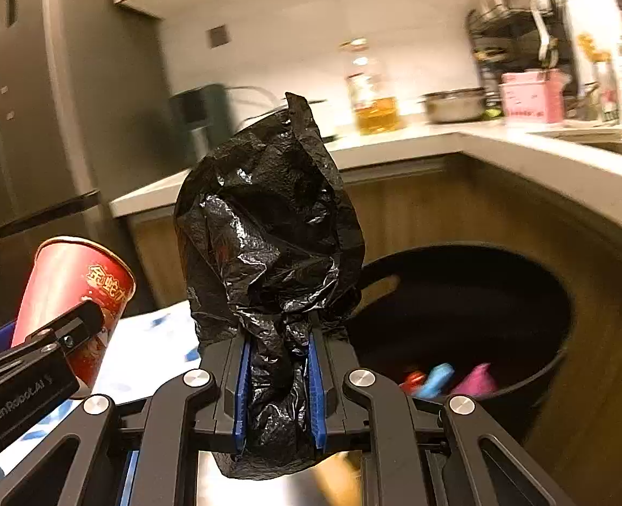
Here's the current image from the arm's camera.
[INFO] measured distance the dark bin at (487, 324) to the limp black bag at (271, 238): 0.331 metres
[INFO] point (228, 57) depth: 1.162 metres
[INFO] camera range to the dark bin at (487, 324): 0.339 metres
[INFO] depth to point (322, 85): 1.180 metres
